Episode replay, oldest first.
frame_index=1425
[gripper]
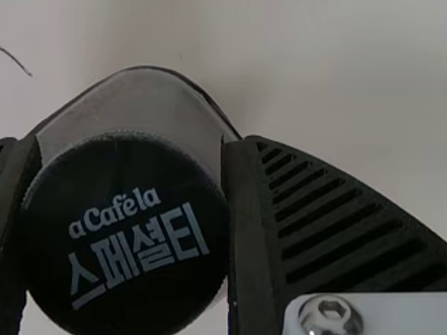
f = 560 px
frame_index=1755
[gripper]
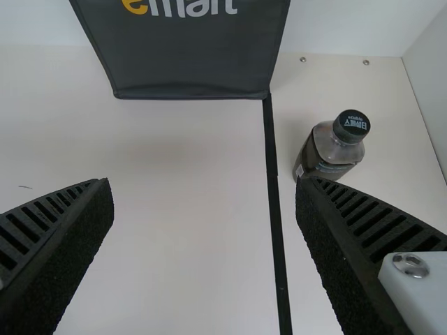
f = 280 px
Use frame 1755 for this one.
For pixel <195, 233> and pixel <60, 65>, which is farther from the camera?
pixel <60, 65>
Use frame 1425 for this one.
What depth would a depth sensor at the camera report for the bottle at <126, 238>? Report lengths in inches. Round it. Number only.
4
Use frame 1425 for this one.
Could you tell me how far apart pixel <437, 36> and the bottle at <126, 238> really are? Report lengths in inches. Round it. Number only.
9
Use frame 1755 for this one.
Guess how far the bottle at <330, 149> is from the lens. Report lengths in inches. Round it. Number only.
14
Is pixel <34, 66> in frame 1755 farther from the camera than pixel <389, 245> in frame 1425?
Yes
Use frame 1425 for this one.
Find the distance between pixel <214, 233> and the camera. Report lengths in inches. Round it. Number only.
4
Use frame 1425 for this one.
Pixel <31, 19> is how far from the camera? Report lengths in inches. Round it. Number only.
10
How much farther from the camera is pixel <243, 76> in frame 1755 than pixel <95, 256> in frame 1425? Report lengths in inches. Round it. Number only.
15
